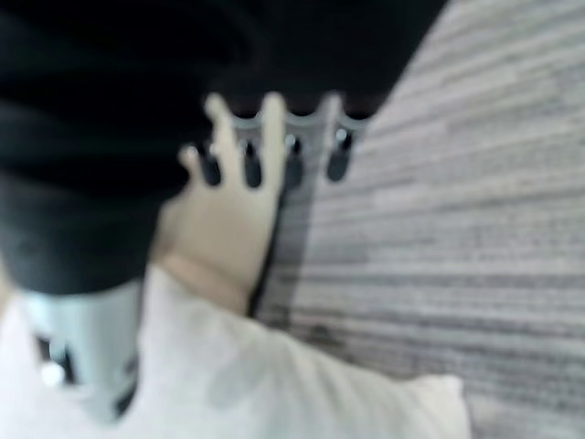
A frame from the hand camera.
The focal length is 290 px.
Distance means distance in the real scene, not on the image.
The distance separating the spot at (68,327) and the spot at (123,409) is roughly 5.3 centimetres.
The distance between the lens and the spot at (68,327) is 9.2 centimetres.
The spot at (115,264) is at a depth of 8.0 centimetres.
